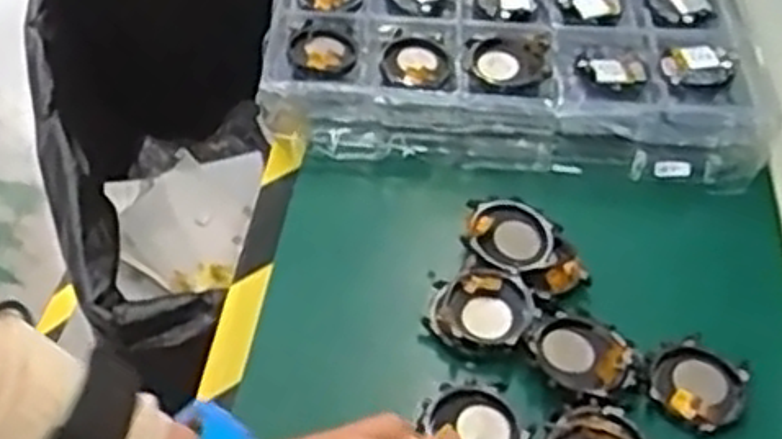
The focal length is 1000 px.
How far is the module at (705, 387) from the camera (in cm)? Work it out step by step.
Edge pixels: (649, 363), (742, 412)
Physical size ~ 5.2 cm
Apparent size = sqrt((742 - 649)**2 + (412 - 363)**2) = 105 px
Distance from the camera = focal length * physical size / apparent size = 1000 * 5.2 / 105 = 49.5 cm
